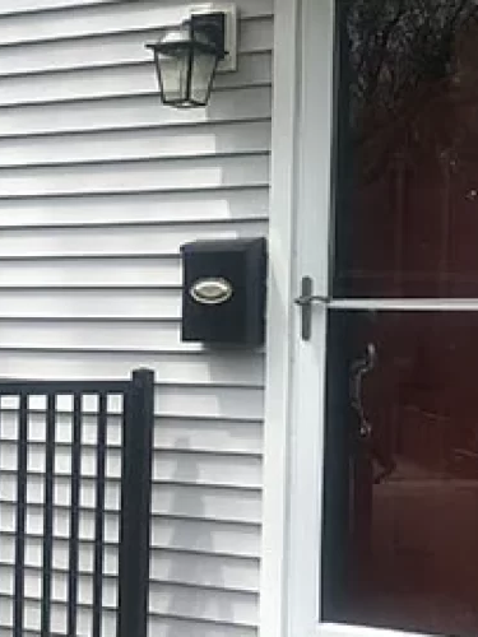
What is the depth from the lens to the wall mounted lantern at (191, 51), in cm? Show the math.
Edge pixels: (193, 8), (192, 108)
Actual span across the line of sight ≈ 24.6 cm
Span in pixels = √((193 - 192)² + (108 - 8)²) = 100 px
Focal length ≈ 1460 px
Depth = focal length × actual span / span in pixels = 1460 × 24.6 / 100 = 359.2 cm
